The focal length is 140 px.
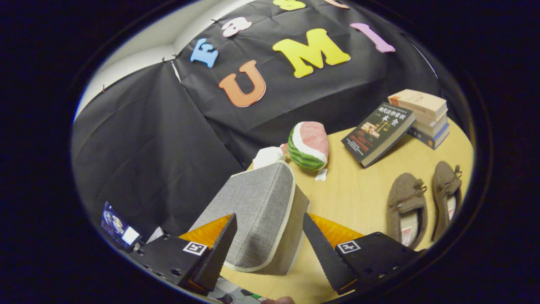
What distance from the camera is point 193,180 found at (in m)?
0.836

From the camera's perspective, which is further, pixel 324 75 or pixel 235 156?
pixel 235 156

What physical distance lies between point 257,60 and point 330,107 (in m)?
0.545

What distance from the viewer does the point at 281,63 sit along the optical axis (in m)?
0.600

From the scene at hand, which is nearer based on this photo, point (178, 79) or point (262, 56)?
point (262, 56)

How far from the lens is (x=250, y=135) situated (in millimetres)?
921

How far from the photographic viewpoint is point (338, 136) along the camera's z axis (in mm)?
615

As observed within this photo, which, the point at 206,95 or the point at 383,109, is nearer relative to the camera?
the point at 383,109

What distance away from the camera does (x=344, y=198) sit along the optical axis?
307 mm

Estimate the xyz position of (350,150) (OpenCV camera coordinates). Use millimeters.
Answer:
(264, -15, 415)

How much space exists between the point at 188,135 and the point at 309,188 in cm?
90.7

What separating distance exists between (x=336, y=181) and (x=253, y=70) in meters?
0.808

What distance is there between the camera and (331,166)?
46.7 centimetres

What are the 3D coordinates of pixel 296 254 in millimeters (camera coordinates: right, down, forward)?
(51, 259, 220)

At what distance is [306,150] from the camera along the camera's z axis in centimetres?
42.6

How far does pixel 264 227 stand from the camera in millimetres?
176

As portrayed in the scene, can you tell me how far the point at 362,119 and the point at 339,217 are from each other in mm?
613
